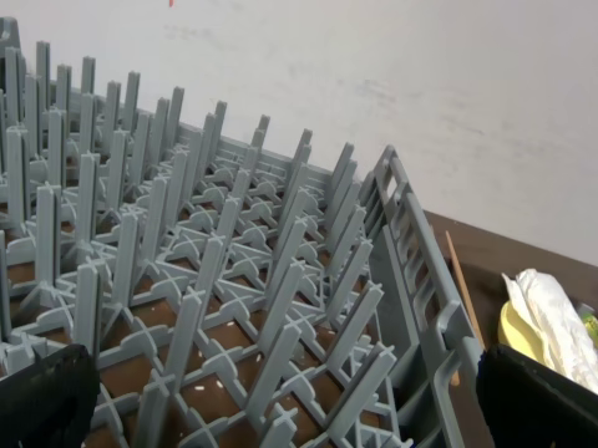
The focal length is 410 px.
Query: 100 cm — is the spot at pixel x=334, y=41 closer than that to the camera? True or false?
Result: True
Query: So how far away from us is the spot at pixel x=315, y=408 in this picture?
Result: 26.4 cm
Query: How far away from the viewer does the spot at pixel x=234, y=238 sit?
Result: 38.8 cm
